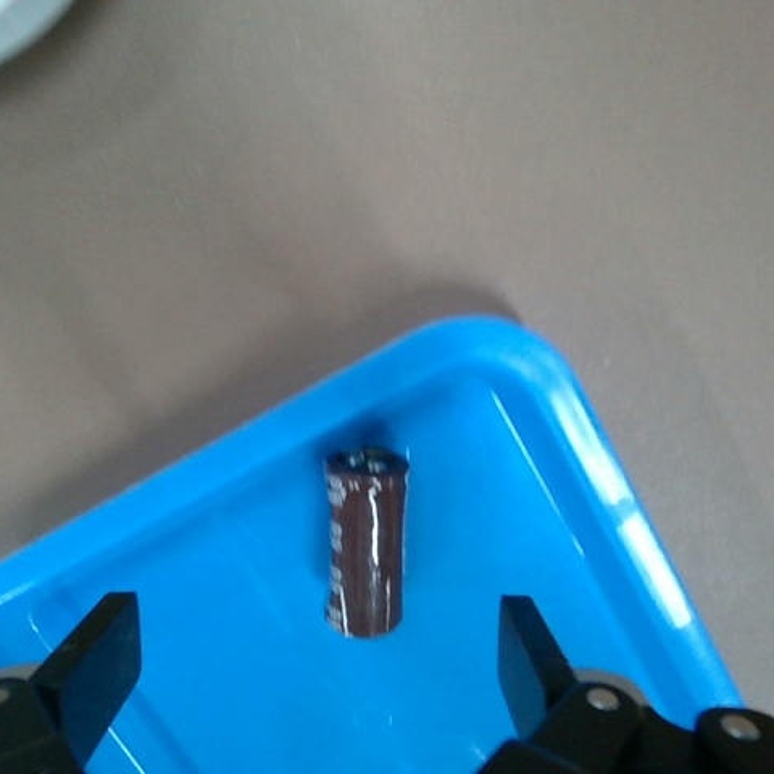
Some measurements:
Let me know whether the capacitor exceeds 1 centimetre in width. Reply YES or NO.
YES.
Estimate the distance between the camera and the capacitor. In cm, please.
21.1
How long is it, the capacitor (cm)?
6.8
